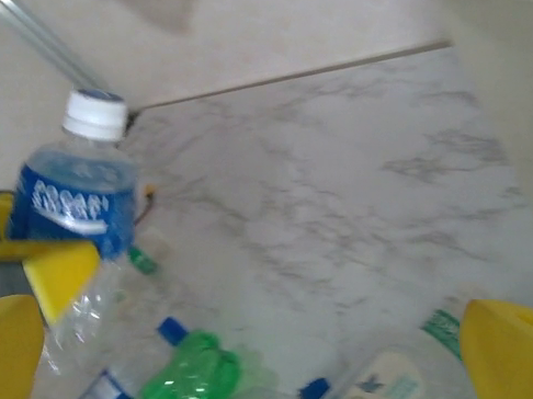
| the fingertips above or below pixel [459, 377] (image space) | Above. |
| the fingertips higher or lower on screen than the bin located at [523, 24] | Lower. |
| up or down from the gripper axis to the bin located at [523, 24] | Up. |
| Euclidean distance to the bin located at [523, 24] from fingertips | 13.1 centimeters. |
